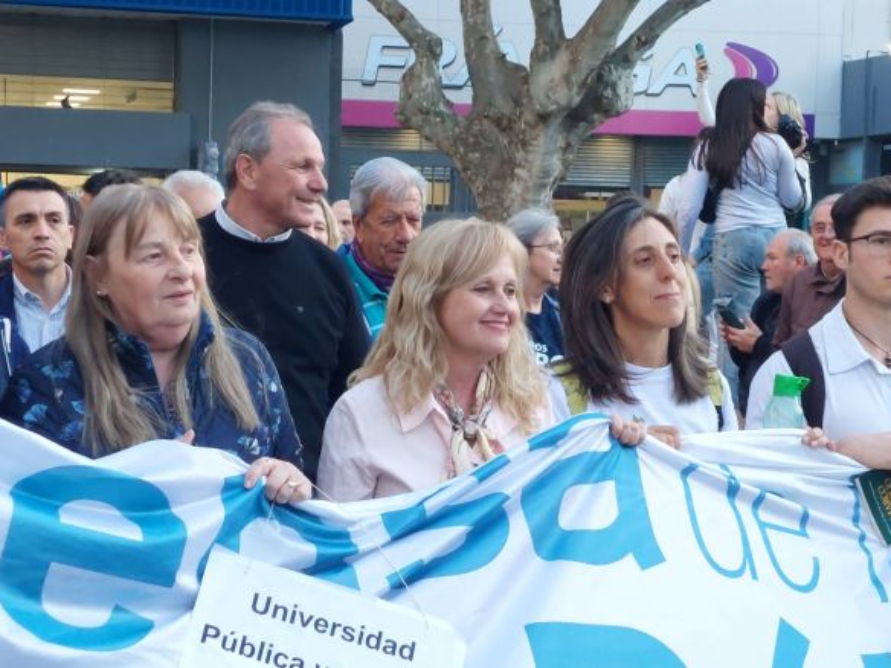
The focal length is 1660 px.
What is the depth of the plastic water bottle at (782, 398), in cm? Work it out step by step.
Endpoints: (785, 373), (785, 428)
Real size ≈ 16.0 cm
Apparent size = 428 − 373 = 55 px
Distance from the camera = focal length × real size ÷ apparent size = 1660 × 16.0 ÷ 55 = 482.9 cm
